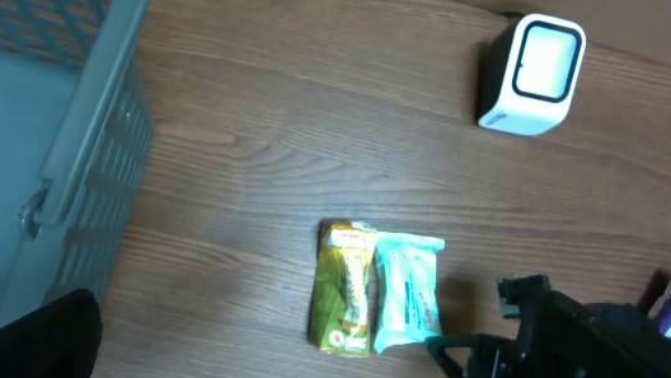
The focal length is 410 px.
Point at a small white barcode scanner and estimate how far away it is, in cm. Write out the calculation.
Location: (531, 57)
Opposite edges: (513, 133), (543, 14)
Size in the image = sqrt((543 - 513)^2 + (133 - 14)^2) = 123 px
True size ≈ 13.9 cm
Distance = focal length * true size / size in the image = 410 * 13.9 / 123 = 46.3 cm
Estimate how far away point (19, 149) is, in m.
0.418
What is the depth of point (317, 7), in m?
0.516
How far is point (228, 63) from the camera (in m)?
0.487
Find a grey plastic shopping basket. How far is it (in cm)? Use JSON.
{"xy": [26, 129], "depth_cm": 42.3}
